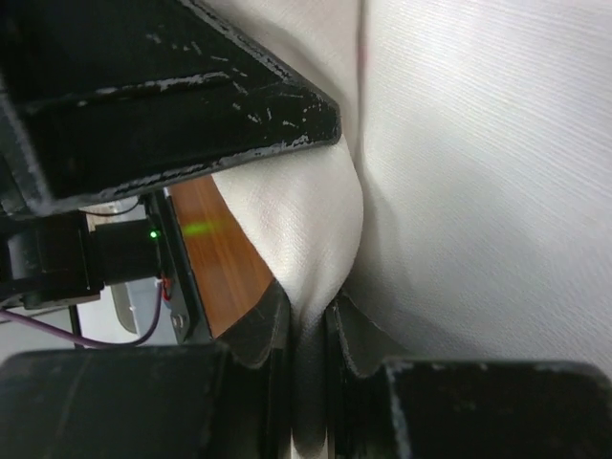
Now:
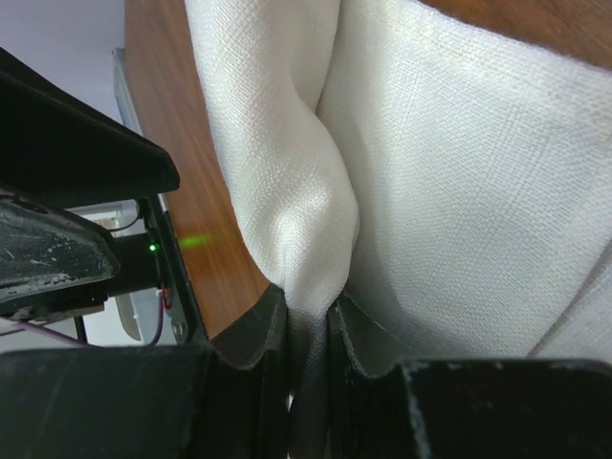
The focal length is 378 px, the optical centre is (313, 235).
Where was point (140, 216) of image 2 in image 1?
[140, 201]
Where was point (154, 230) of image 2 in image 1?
[155, 216]
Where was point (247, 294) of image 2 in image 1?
[259, 283]
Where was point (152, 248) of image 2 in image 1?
[153, 235]
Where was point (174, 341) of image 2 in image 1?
[173, 334]
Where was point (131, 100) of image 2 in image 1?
hidden
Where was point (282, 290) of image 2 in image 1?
on the gripper
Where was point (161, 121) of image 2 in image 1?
hidden
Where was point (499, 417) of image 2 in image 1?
on the gripper
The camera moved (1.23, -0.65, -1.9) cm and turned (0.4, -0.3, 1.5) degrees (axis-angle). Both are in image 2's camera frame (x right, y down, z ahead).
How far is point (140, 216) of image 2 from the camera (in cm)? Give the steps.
Same point in image 1: (140, 201)
Lens distortion: small
With the camera's turn undone = (140, 201) rotated by (-0.4, 0.3, -1.5) degrees = (142, 208)
Shift in y = 208 - 216 = -8 px, too small to triangulate
Depth ≈ 46.6 cm
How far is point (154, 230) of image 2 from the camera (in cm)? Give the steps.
Same point in image 1: (155, 216)
Lens distortion: small
With the camera's turn undone = (155, 216) rotated by (-0.4, 0.3, -1.5) degrees = (157, 223)
Shift in y = 223 - 230 = -7 px, too small to triangulate
Depth ≈ 41.0 cm
